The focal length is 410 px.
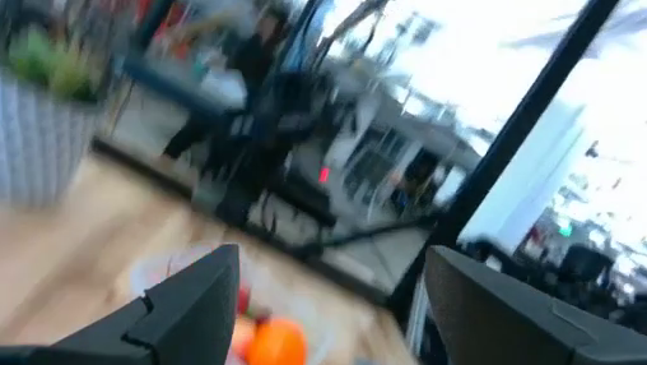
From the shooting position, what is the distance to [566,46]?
70.2 cm

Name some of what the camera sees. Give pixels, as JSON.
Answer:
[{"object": "tub", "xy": [248, 332]}]

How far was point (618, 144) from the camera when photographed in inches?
131.08

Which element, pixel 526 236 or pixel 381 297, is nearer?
pixel 381 297

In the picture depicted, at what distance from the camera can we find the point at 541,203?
11.611 feet

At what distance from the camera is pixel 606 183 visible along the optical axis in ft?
11.11

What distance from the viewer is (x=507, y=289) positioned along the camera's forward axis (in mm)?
80

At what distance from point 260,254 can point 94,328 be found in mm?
538

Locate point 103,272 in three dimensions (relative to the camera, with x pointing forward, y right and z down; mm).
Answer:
(360, -200, 82)

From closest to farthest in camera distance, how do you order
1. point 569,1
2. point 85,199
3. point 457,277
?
point 457,277 < point 85,199 < point 569,1

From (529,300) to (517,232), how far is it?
389.6cm

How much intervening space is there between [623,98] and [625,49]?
363mm

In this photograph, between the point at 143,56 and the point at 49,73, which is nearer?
the point at 49,73

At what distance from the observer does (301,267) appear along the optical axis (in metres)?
0.64

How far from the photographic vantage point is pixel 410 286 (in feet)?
2.59

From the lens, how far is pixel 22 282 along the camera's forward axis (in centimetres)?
29.5

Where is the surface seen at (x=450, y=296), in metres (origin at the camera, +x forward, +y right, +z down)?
(0.093, 0.028, 0.025)

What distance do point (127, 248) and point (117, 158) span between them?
225 mm
